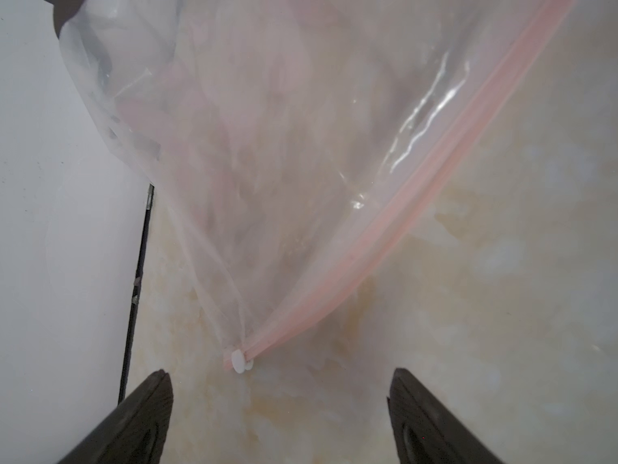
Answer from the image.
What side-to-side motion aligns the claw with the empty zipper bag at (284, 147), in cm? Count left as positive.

-0.5

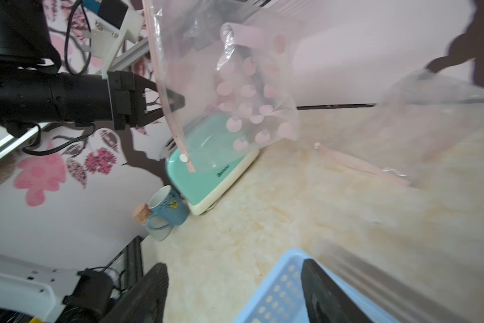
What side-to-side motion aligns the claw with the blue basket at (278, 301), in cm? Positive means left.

-5.7

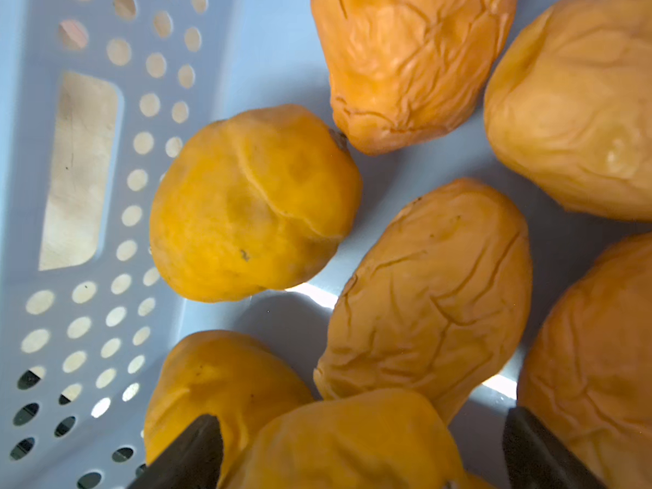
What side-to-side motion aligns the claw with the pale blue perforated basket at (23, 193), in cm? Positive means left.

+11.2

